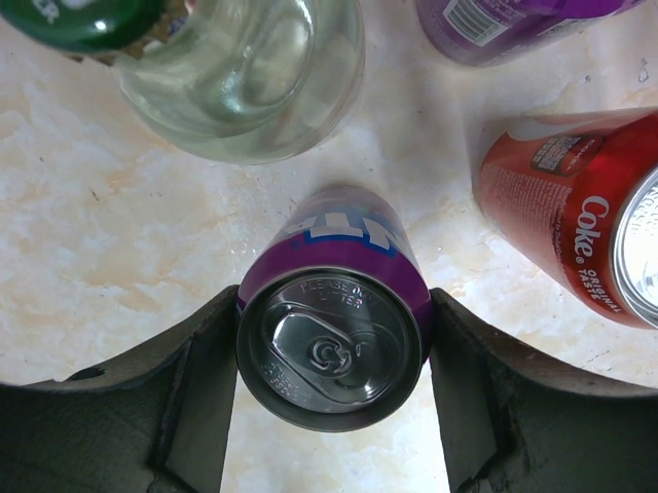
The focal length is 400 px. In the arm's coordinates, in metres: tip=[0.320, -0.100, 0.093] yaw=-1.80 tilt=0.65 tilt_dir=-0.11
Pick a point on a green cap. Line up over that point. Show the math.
Green cap: pixel (74, 26)
Where the gripper would land: (336, 298)
Gap right in the image: about -0.019 m
Gap up in the image: about 0.067 m
Image right, in the arm's axes = (cos(yaw), sin(yaw)) = (cos(-1.80), sin(-1.80)) = (-0.227, -0.974)
Image up, in the arm's axes = (-sin(yaw), cos(yaw)) = (0.974, -0.227)
Move = gap right * image right + gap up * image up = -0.019 * (-0.227, -0.974) + 0.067 * (0.974, -0.227) = (0.070, 0.003) m
Target = tip + move = (0.320, -0.100) + (0.070, 0.003) = (0.390, -0.097) m
Distance to move = sqrt(0.070^2 + 0.003^2) = 0.070 m
Lined up before moving (within 0.02 m)? 0.070 >= 0.02, so no
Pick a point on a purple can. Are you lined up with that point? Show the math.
Purple can: pixel (483, 33)
Where the gripper would land: (336, 298)
Gap right in the image: about 0.049 m
Gap up in the image: about 0.092 m
Image right, in the arm's axes = (cos(yaw), sin(yaw)) = (cos(-1.80), sin(-1.80)) = (-0.227, -0.974)
Image up, in the arm's axes = (-sin(yaw), cos(yaw)) = (0.974, -0.227)
Move = gap right * image right + gap up * image up = 0.049 * (-0.227, -0.974) + 0.092 * (0.974, -0.227) = (0.078, -0.069) m
Target = tip + move = (0.320, -0.100) + (0.078, -0.069) = (0.398, -0.169) m
Distance to move = sqrt(0.078^2 + (-0.069)^2) = 0.104 m
Lined up (within 0.02 m)? 0.104 >= 0.02, so no
